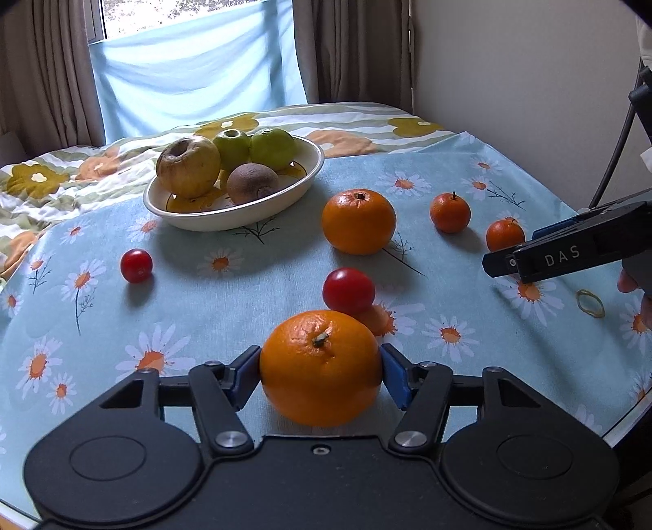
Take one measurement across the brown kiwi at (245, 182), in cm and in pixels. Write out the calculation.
Real size ≈ 4.9 cm
Edges: (226, 189), (276, 173)
Apparent size = √((276 − 226)² + (189 − 173)²) = 52 px
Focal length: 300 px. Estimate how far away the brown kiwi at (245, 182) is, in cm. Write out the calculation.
Distance = focal length × real size / apparent size = 300 × 4.9 / 52 = 28.3 cm
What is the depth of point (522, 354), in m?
0.165
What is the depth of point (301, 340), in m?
0.124
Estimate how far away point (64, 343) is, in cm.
18.6
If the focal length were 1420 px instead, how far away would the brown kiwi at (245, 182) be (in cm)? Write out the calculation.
Distance = focal length × real size / apparent size = 1420 × 4.9 / 52 = 133.8 cm
